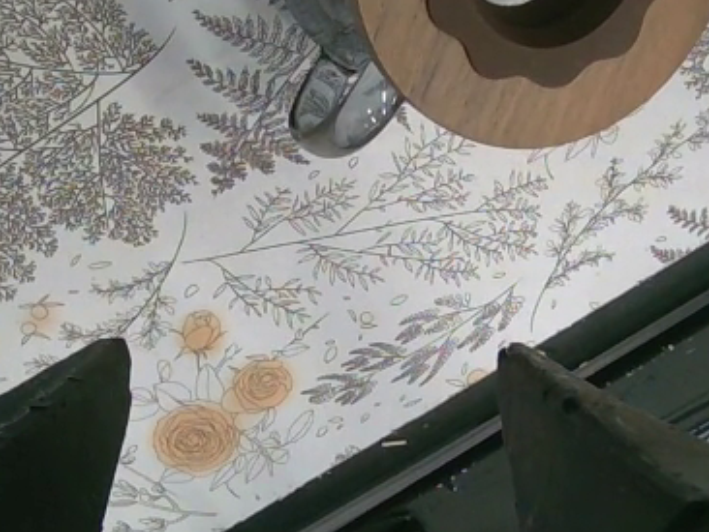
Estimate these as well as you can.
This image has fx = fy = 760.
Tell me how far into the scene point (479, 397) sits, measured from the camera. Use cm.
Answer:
I'd say 37.6 cm.
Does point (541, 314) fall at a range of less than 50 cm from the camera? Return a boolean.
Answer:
True
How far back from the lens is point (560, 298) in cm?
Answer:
Looks like 35.9 cm.
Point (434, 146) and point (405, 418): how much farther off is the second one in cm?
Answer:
5.4 cm behind.
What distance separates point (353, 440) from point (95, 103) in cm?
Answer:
Looks like 19.6 cm.
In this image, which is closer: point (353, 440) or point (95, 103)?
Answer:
Point (95, 103) is nearer the lens.
